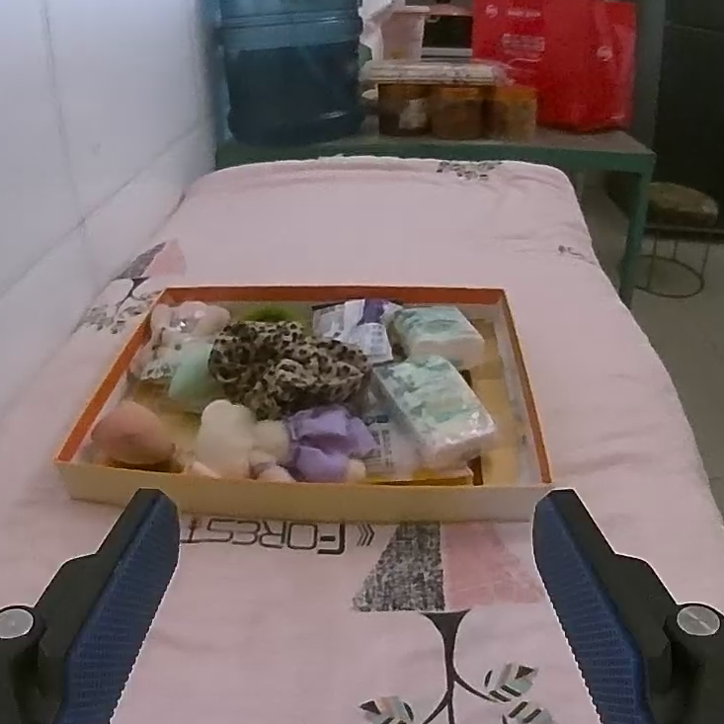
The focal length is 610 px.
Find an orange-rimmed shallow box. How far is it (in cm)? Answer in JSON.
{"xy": [313, 502], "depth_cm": 33.2}
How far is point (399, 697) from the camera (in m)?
0.25
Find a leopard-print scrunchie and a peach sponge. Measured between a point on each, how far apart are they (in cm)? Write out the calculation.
Leopard-print scrunchie: pixel (288, 363), depth ≈ 36.8 cm
Peach sponge: pixel (132, 430), depth ≈ 36.1 cm
Difference in the image plane ≈ 10.8 cm
Depth difference = 36.8 - 36.1 = 0.7 cm
Total distance = sqrt(difference in the image plane^2 + depth difference^2) = sqrt(10.8^2 + 0.7^2) = 10.8 cm
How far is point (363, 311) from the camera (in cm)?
47.1
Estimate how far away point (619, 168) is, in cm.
101.4
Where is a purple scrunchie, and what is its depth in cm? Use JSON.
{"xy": [325, 438], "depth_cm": 34.8}
